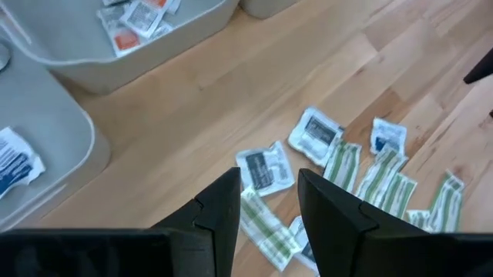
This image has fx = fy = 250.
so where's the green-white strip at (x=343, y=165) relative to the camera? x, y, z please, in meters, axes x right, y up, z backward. 0.109, -0.028, -0.285
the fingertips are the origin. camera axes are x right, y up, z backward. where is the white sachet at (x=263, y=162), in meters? 0.006, -0.004, -0.152
